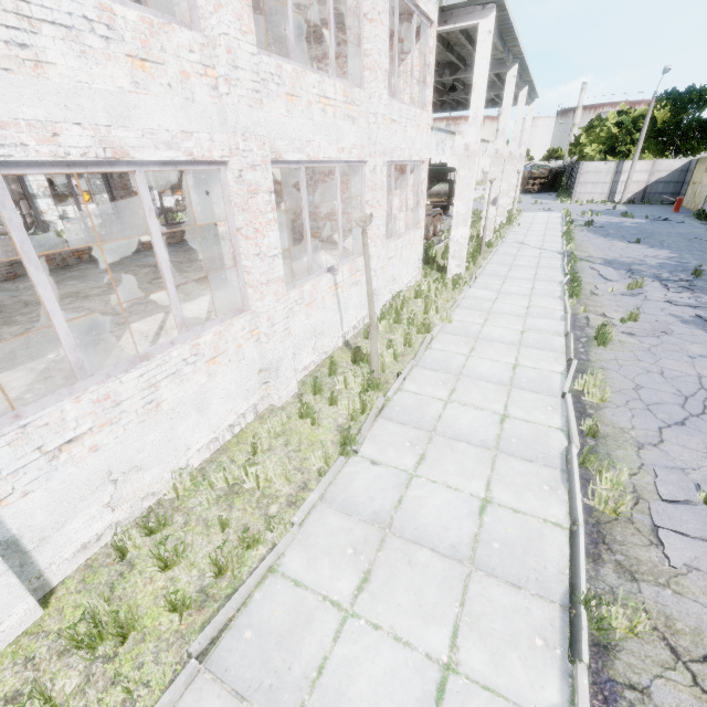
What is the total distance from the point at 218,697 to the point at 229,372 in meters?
3.79

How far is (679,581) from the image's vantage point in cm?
375

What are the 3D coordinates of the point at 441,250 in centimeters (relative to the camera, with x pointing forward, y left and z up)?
(1834, -456, 536)

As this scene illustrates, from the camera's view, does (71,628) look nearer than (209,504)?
Yes

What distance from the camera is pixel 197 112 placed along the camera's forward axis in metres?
4.29

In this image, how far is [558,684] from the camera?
3.04 m

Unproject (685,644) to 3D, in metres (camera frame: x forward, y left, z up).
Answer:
(3.27, -3.07, -2.69)

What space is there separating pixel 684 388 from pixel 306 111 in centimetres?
873

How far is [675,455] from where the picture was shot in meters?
5.33

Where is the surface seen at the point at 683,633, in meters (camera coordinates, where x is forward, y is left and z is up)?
(3.34, -3.12, -2.65)

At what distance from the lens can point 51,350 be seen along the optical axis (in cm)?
634

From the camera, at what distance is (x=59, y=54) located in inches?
120

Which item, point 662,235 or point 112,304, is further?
point 662,235

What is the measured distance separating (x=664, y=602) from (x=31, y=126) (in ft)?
24.2

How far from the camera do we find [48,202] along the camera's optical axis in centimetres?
2675

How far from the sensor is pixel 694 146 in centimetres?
3155

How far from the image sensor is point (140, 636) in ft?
11.3

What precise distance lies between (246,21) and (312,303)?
4.31 meters

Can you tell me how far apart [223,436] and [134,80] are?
4696mm

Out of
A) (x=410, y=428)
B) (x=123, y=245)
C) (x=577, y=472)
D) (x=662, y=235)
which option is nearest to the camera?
(x=577, y=472)

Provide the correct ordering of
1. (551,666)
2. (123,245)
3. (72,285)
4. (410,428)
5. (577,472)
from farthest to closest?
1. (123,245)
2. (72,285)
3. (410,428)
4. (577,472)
5. (551,666)

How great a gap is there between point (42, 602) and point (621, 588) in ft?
19.2

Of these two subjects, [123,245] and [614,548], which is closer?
[614,548]
